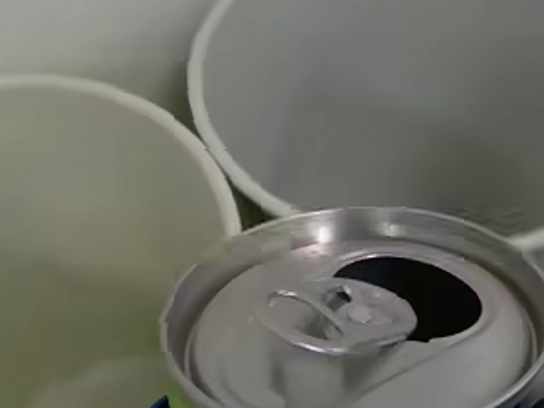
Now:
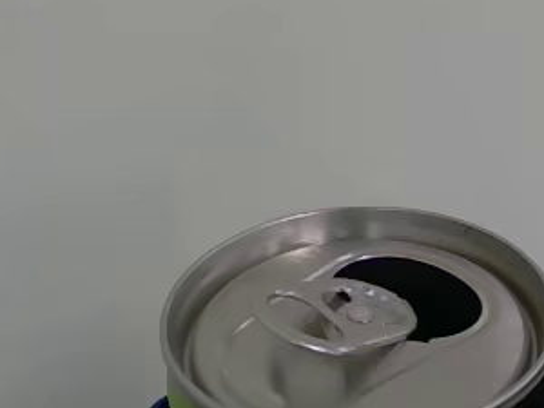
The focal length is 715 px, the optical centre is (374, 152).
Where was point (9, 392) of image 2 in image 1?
out of view
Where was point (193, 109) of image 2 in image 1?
out of view
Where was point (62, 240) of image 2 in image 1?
out of view
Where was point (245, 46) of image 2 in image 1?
out of view
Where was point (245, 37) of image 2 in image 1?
out of view
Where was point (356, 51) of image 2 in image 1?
out of view
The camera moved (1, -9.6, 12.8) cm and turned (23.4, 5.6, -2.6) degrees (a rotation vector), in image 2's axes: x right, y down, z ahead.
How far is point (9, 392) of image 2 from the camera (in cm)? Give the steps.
In image 1: out of view, so can't triangulate
Depth by eye: about 19.9 cm
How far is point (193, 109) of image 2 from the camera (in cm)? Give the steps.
In image 1: out of view, so can't triangulate
Depth by eye: about 20.1 cm
